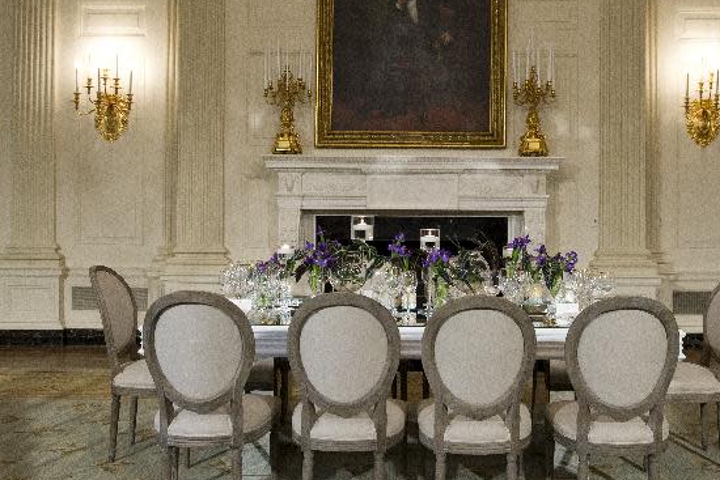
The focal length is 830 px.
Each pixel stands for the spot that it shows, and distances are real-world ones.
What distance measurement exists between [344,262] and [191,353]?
957 mm

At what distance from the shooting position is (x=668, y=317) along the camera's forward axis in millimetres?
2955

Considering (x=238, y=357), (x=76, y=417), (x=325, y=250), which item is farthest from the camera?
(x=76, y=417)

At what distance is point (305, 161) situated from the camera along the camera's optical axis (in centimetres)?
662

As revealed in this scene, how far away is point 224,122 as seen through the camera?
686 centimetres

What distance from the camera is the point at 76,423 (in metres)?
4.63

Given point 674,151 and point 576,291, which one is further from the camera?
point 674,151

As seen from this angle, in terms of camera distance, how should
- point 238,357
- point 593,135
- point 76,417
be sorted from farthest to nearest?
point 593,135
point 76,417
point 238,357

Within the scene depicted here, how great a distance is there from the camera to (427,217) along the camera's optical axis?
267 inches

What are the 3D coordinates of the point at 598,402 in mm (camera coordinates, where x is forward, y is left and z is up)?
(3033, -879, -596)

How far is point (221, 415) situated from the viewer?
3.22m

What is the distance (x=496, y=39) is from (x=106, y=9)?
326cm

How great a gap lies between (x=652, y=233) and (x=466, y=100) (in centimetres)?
193

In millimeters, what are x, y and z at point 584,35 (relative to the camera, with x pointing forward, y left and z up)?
(6707, -1857, 1689)

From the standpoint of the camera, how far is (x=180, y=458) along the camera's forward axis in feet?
12.9

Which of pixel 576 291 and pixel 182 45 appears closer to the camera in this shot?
pixel 576 291

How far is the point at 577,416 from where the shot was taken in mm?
3114

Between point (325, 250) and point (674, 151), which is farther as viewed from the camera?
point (674, 151)

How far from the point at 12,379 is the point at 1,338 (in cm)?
152

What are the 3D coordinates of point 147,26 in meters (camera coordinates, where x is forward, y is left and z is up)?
(7.02, 1.78, 1.79)

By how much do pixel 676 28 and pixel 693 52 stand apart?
0.25 metres

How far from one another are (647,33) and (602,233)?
1.72m

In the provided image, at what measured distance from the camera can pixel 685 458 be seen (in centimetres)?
392
